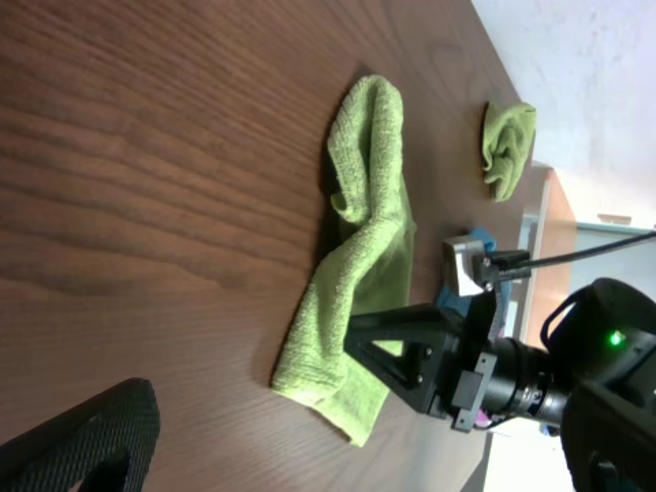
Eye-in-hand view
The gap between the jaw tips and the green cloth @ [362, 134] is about 10.6 inches.
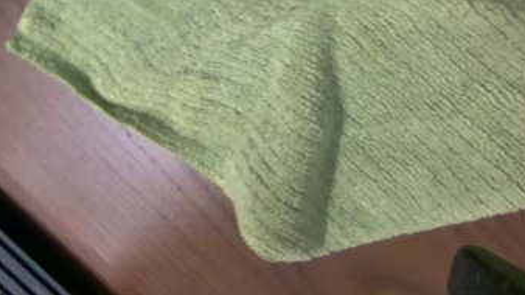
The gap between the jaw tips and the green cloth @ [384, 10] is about 6.5 inches.
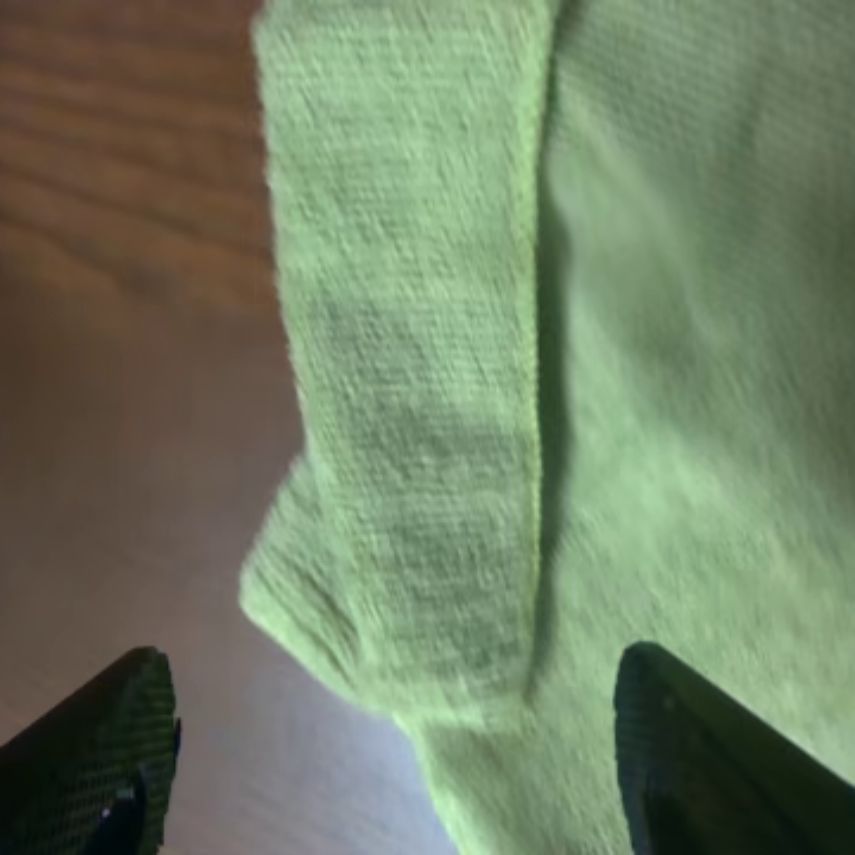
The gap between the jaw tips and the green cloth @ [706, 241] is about 4.4 inches.
